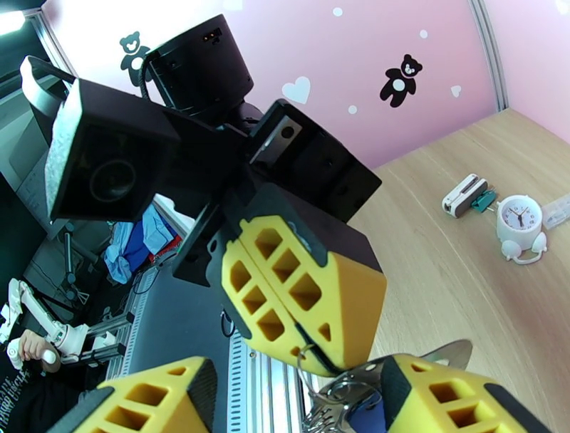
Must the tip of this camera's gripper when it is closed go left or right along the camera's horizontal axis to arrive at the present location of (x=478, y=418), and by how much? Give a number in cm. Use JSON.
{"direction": "right", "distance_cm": 4.4}

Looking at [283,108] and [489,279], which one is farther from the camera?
[489,279]

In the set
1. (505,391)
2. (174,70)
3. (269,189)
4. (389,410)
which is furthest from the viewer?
(174,70)

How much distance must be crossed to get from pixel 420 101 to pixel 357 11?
0.290 meters

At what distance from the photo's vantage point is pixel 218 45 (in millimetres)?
150

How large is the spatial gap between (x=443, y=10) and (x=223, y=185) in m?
0.794

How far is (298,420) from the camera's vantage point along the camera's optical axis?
1.183 ft

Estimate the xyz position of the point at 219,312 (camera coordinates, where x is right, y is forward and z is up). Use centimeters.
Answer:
(-16.2, 59.9, -18.7)

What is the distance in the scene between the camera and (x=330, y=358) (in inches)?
3.64

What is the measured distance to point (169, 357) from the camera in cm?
56.0

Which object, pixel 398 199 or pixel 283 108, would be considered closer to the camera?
pixel 283 108

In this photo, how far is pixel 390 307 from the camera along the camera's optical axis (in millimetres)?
432

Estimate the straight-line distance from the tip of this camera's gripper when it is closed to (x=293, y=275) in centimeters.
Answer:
3.4

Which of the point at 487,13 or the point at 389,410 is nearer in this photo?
the point at 389,410

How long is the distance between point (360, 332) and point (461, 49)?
0.836 metres

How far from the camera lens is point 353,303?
0.097m

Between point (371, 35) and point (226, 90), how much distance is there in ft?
1.999

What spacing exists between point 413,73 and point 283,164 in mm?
694

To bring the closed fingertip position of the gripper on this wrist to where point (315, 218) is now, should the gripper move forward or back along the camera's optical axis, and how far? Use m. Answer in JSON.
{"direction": "forward", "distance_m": 0.022}

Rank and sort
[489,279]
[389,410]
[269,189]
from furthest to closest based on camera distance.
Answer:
1. [489,279]
2. [269,189]
3. [389,410]

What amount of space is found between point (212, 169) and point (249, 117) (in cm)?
7.2

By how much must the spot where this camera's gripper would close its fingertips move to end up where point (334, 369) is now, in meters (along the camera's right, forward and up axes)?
(0.011, 0.002, -0.001)

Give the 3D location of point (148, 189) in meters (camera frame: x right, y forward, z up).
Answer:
(-0.055, 0.101, 0.013)

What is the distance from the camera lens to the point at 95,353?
2.127 ft

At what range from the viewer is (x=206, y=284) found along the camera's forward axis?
156 millimetres

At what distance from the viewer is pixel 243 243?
12.1 cm

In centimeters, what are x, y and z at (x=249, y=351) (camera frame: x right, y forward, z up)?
(-8.3, 49.1, -22.5)
